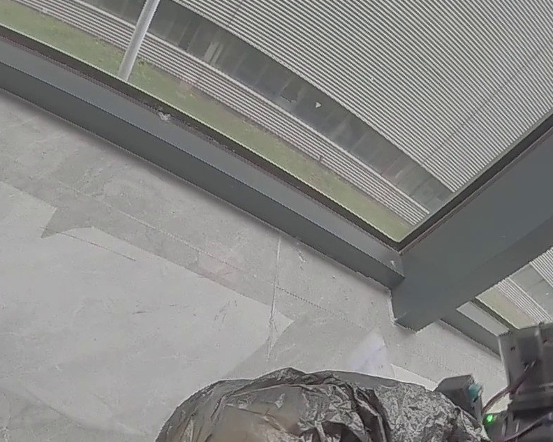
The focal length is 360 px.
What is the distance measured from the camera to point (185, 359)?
36.1 cm

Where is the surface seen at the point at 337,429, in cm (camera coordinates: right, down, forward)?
(2.6, 8.3, 12.9)

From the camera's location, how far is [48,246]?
0.352 m

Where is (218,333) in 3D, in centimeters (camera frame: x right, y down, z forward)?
(-6.9, 13.2, 40.8)

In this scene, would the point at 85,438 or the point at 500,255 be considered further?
the point at 500,255

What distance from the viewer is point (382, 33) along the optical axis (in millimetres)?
483

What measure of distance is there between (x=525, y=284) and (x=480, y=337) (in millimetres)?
184

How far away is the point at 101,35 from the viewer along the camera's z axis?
487 millimetres

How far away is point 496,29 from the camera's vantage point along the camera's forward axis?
1.497 ft

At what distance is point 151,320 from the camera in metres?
0.370

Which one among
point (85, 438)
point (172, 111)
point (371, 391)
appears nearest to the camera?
point (371, 391)

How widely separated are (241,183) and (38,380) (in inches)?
15.27

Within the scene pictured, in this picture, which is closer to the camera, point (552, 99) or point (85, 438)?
point (85, 438)

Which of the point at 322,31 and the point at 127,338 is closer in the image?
the point at 127,338

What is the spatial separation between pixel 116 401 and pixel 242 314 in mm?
195

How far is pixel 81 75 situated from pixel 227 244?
0.352 m

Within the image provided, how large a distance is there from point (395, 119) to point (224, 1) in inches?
12.20

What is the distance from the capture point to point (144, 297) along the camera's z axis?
1.254 ft

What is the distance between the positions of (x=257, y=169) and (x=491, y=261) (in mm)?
401

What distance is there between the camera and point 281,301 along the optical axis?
50.0cm

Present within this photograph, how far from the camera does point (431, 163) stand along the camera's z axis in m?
0.603

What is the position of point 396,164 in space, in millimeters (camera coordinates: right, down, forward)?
(207, -100, 610)

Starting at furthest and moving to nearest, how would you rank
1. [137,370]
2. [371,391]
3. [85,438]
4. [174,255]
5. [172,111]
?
[172,111]
[174,255]
[137,370]
[85,438]
[371,391]
